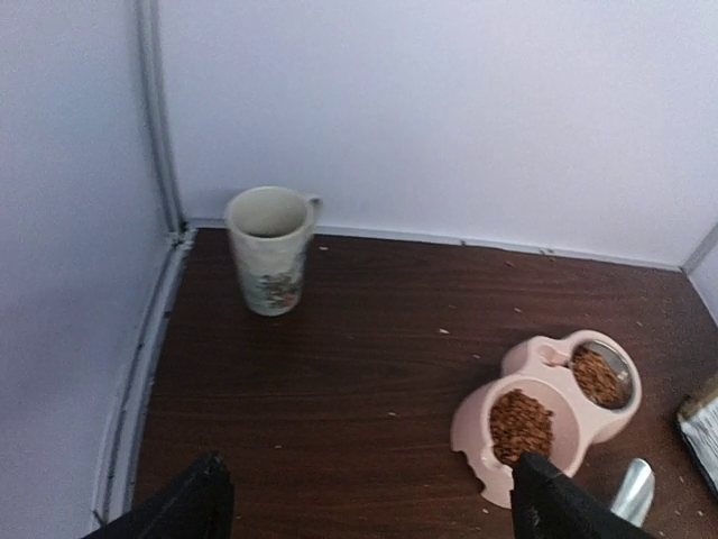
[request] How wide is the white patterned mug, for grasping purposes, in cm?
[reply] 8.3
[request] How much distance separates the camera from the white patterned mug, in cm?
[reply] 42.4
[request] Determine the distance from the pink double bowl located at (536, 370) to the white patterned mug located at (270, 219). [cm]
[reply] 36.1
